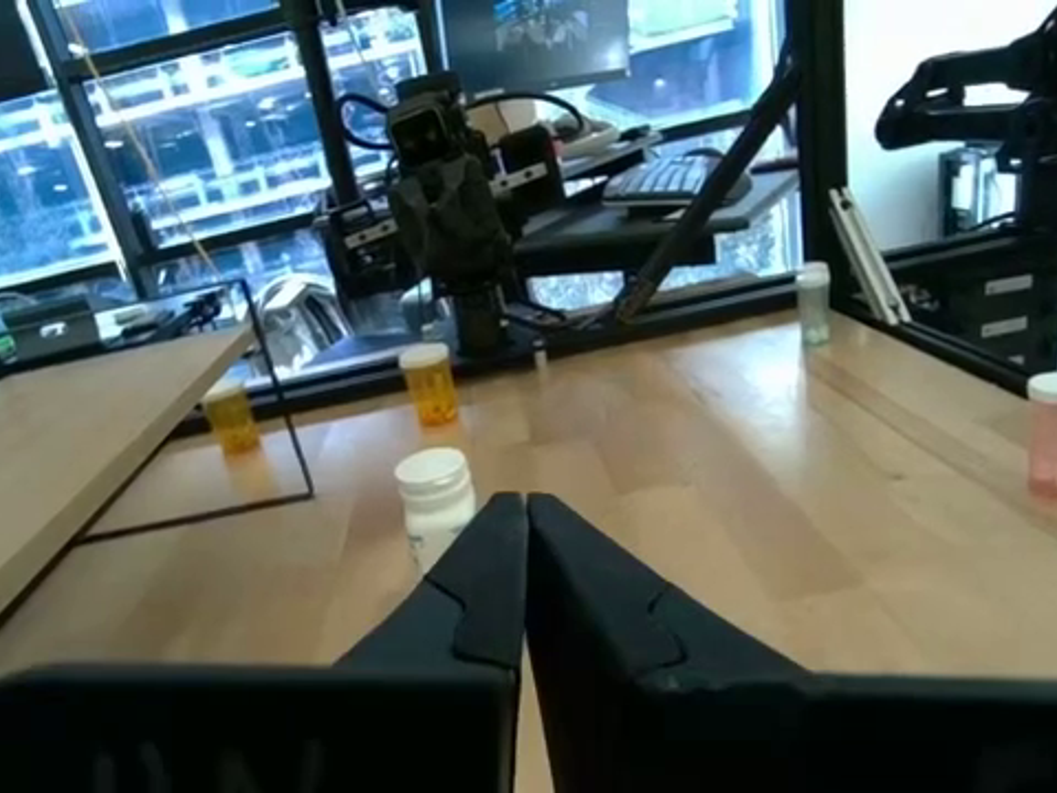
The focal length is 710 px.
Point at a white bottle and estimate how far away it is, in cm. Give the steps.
Location: (432, 472)
Edge pixels: (405, 516), (474, 499)
Size in the image = √((474 − 405)² + (516 − 499)²) = 71 px
True size ≈ 3.9 cm
Distance from the camera = focal length × true size / size in the image = 710 × 3.9 / 71 = 39.0 cm
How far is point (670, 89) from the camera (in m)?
2.523
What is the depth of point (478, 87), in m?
1.051
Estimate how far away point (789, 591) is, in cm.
34.1
